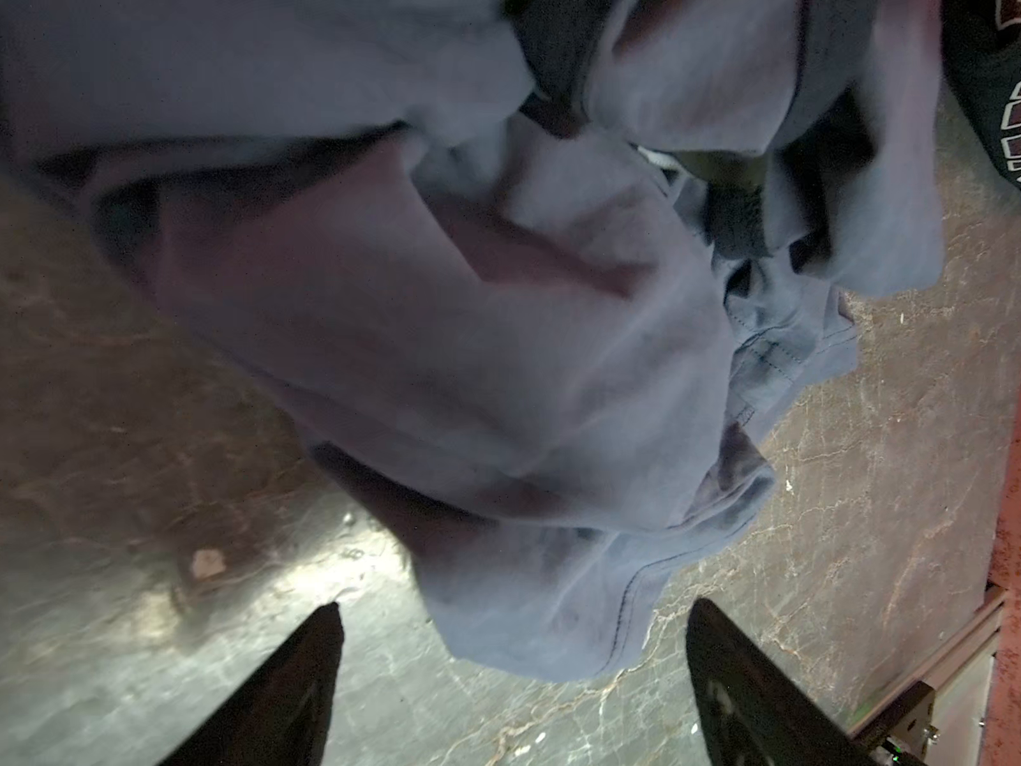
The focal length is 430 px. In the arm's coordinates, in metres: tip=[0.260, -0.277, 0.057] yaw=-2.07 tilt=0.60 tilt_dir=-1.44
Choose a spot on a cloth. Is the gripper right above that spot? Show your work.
Cloth: at (554, 262)
Where the gripper would land: (437, 535)
Offset right in the picture ≈ 0.016 m
Offset up in the picture ≈ 0.076 m
Picture right, in the arm's axes = (cos(yaw), sin(yaw)) = (cos(-2.07), sin(-2.07)) = (-0.479, -0.878)
Picture up, in the arm's axes = (-sin(yaw), cos(yaw)) = (0.878, -0.479)
Move = offset right × picture right + offset up × picture up = 0.016 × (-0.479, -0.878) + 0.076 × (0.878, -0.479) = (0.059, -0.050) m
Goal = tip + move = (0.260, -0.277) + (0.059, -0.050) = (0.319, -0.327) m
Length of the move = √(0.059² + (-0.050)²) = 0.077 m
Lined up (within 0.02 m)? 0.077 ≥ 0.02, so no
